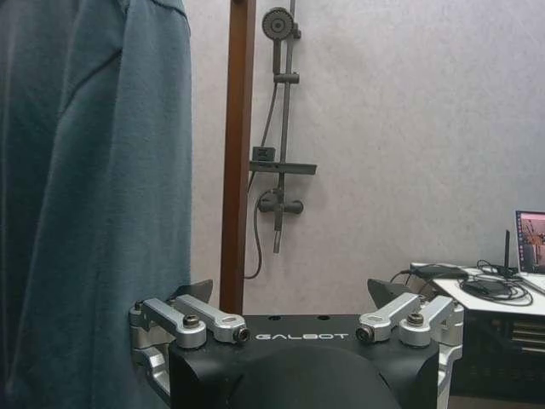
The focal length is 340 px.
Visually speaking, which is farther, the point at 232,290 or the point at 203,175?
the point at 203,175

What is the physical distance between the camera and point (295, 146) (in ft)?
4.74

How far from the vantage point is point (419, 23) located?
1.36 meters

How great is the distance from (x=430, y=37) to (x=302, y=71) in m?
0.54

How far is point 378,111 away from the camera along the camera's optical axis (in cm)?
140.6

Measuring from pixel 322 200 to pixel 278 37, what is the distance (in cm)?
66.6

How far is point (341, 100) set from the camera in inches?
55.63

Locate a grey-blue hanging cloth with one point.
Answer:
(94,196)

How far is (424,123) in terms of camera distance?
1397 mm

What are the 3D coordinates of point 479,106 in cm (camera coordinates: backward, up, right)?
(-137.6, 42.2, 84.5)

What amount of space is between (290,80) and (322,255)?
74.8cm

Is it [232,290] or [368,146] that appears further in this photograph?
[368,146]

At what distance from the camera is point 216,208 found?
1.49 metres

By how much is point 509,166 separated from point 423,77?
519mm

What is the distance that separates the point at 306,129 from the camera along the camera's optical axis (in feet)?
4.71

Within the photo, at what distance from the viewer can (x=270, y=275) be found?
4.939 ft

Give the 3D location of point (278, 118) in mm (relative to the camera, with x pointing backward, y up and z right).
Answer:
(-1431, 388, 16)
